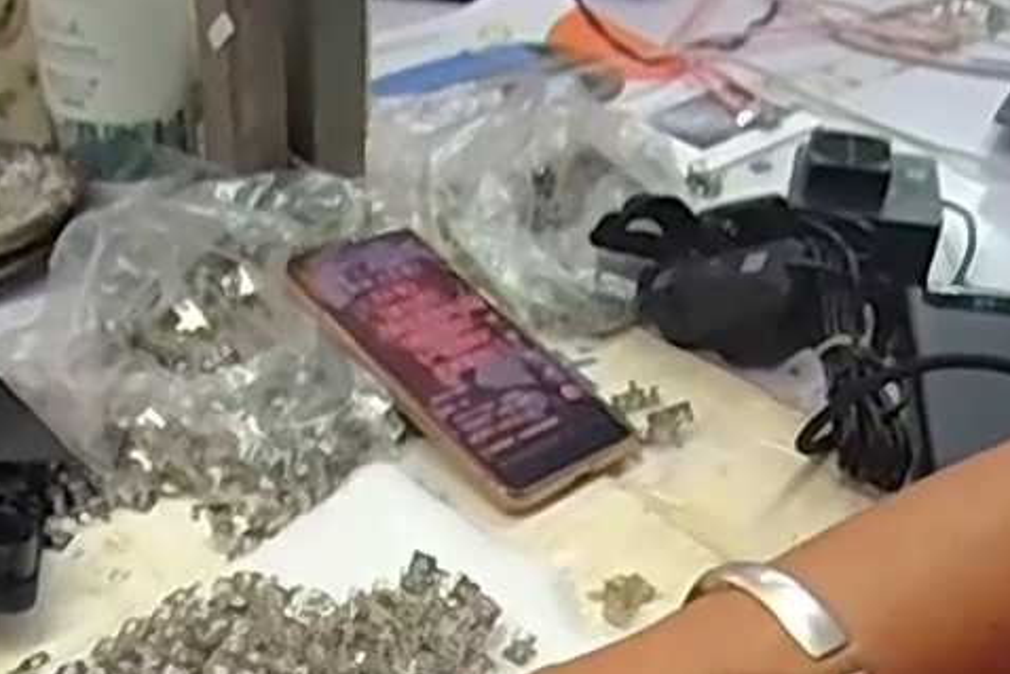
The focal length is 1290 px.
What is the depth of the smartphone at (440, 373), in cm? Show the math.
Edges: (342, 240), (577, 484)
Actual span across the line of sight: about 14.2 cm
Span in pixels = sqrt((577 - 342)^2 + (484 - 240)^2) = 339 px
Distance = focal length * actual span / span in pixels = 1290 * 14.2 / 339 = 54.0 cm
